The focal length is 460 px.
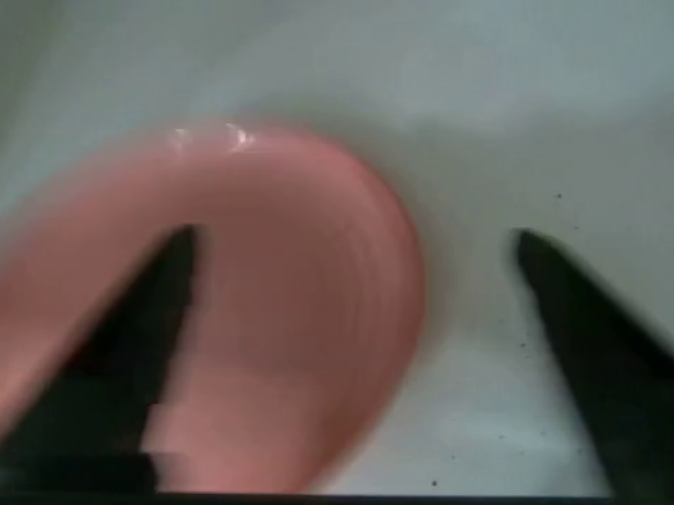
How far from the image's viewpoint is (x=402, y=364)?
15.5 cm

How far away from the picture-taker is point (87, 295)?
197 millimetres

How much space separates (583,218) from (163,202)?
17.3cm

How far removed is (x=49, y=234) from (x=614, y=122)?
0.25 meters

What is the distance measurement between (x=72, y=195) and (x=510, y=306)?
8.23 inches

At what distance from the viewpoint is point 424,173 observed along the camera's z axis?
0.613 feet

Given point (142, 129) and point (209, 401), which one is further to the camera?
point (142, 129)

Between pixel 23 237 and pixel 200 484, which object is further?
pixel 23 237

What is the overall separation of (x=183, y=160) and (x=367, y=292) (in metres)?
0.11

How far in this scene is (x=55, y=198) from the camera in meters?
0.23

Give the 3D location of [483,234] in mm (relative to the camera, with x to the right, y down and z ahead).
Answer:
(52, -6, 165)

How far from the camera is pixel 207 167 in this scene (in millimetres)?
212

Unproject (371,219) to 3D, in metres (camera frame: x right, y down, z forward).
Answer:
(0.013, -0.013, 0.178)

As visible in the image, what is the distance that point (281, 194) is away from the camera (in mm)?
195

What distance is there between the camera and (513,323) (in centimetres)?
15.3

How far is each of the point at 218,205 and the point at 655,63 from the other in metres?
0.19

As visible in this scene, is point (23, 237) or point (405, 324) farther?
point (23, 237)

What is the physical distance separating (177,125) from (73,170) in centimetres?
6.1

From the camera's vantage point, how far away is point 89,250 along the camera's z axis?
208 mm

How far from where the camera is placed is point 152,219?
209mm

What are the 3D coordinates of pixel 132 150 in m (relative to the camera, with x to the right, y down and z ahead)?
(-0.104, -0.052, 0.231)
